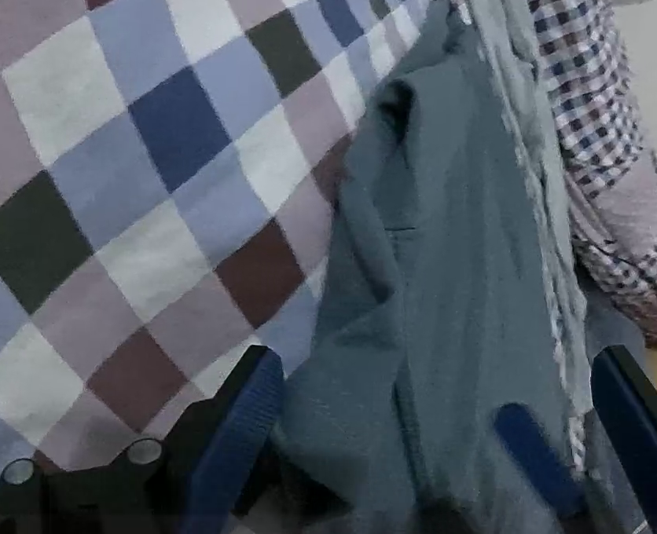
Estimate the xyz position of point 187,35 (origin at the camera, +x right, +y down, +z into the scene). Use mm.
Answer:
(-41, -60, 116)

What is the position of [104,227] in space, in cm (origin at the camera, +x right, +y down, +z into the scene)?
(-5.6, -0.8, 11.0)

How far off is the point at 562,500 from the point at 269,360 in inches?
6.01

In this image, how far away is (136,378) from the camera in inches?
4.83

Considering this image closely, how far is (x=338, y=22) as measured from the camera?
0.174 meters

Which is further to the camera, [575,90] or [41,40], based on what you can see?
[575,90]

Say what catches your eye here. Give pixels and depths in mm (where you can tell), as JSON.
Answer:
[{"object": "checked bedsheet", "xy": [75, 166], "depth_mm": 102}, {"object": "narrow strip", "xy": [443, 291]}]

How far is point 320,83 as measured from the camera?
159 mm

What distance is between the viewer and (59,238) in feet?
0.339

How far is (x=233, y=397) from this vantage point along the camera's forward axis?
98 millimetres

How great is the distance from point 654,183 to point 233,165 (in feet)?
4.091

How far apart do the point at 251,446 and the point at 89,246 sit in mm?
60

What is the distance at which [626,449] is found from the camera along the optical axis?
0.264 feet

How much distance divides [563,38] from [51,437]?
0.972 metres

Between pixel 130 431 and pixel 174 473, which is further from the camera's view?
pixel 130 431

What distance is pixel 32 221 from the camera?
0.098 meters

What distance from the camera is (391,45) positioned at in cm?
21.5

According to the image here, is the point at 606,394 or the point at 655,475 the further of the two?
the point at 606,394
